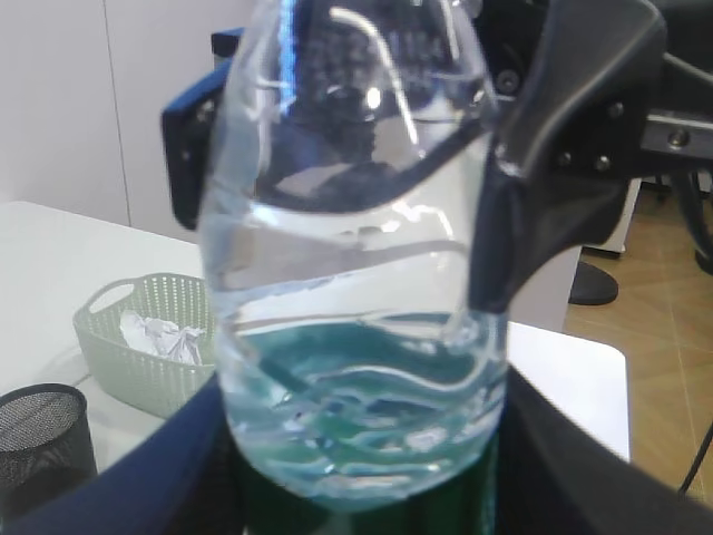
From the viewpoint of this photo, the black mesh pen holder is 42.1 centimeters away.
